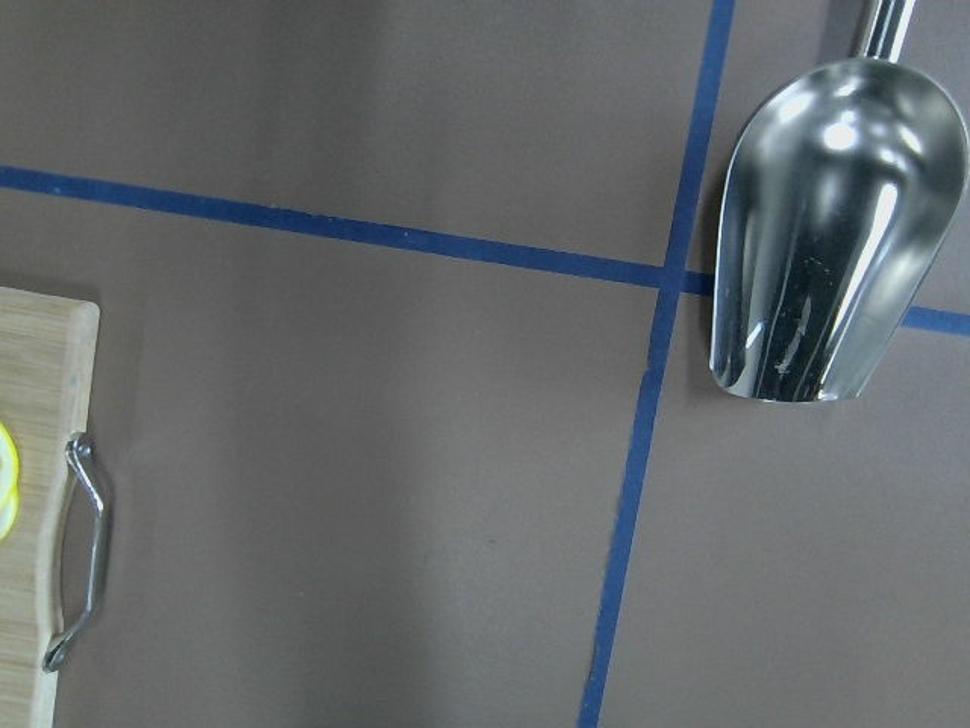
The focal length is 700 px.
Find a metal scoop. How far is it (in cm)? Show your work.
Position in the image: (846, 173)
Endpoints: (733, 158), (939, 246)
Size in pixels = √((939 - 733)² + (246 - 158)²) = 224 px
True size ≈ 9.3 cm
Depth = focal length · true size / size in pixels = 700 · 9.3 / 224 = 29.1 cm
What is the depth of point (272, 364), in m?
0.330
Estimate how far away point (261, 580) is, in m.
0.342
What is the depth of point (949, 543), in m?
0.340
